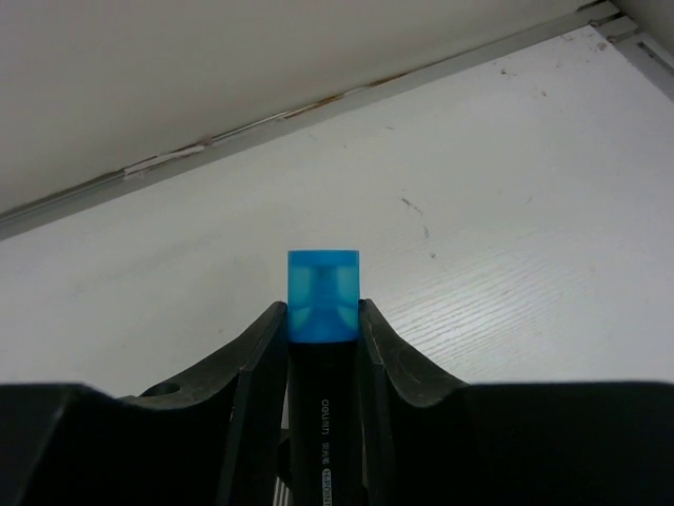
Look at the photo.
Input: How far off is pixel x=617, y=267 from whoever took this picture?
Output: 30.4 centimetres
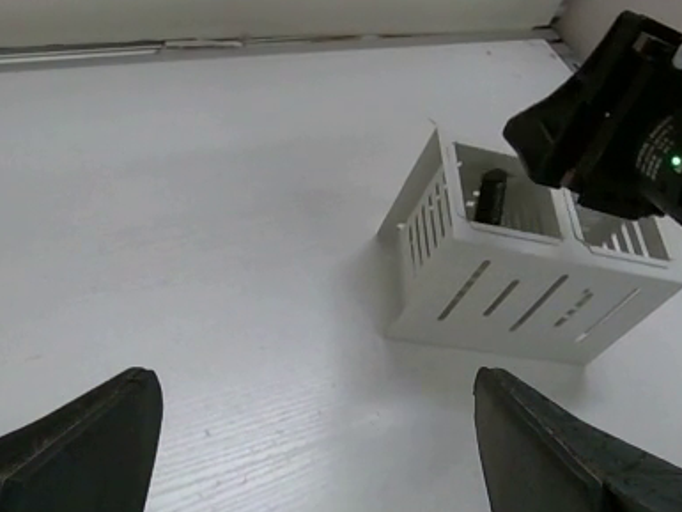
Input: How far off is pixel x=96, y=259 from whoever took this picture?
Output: 50.8 centimetres
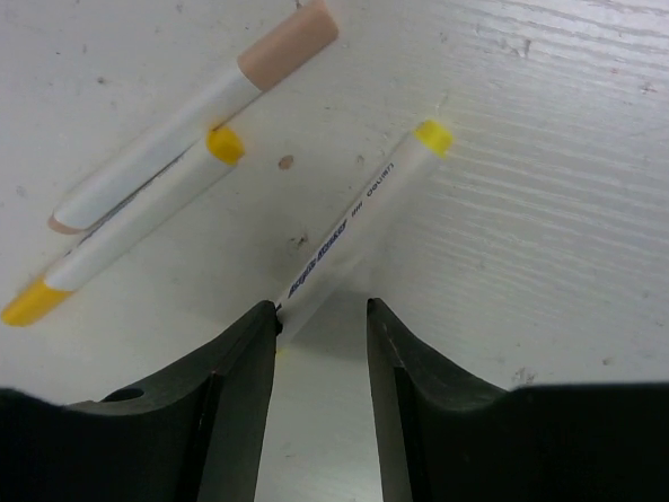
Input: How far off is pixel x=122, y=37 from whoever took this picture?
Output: 14.5 centimetres
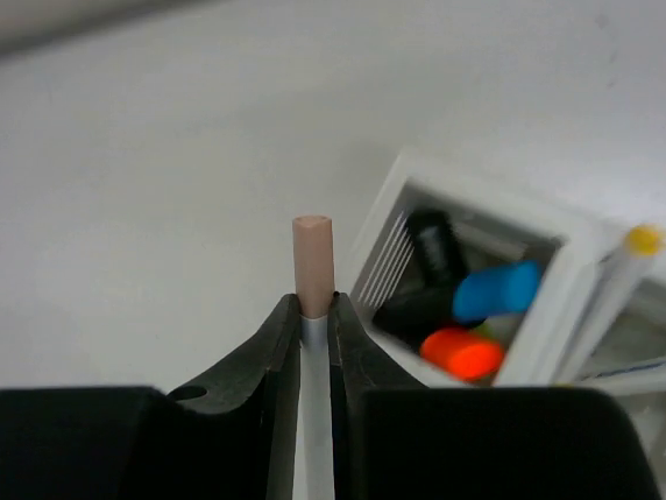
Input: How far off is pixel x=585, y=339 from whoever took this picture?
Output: 17.8 centimetres
